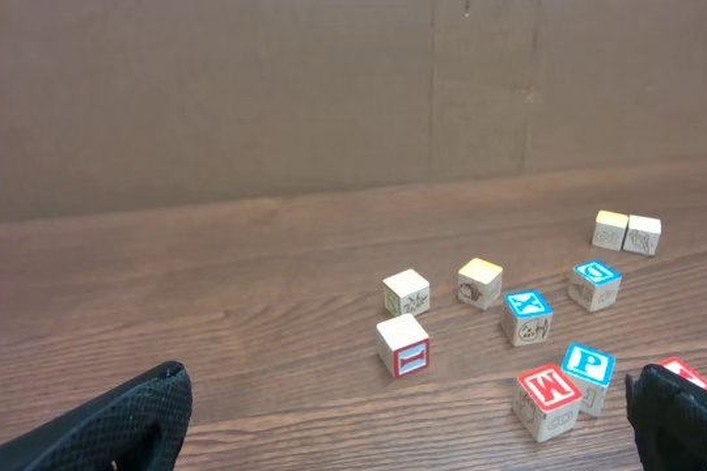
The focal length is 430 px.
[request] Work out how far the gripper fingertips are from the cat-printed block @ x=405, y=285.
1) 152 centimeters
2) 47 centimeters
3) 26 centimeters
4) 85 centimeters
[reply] 3)
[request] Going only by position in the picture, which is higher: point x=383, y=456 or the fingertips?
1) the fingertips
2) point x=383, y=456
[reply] 1)
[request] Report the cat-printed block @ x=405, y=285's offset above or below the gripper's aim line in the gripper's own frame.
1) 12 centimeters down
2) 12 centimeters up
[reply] 1)
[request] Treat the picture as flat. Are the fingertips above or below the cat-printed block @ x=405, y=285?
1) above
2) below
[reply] 2)
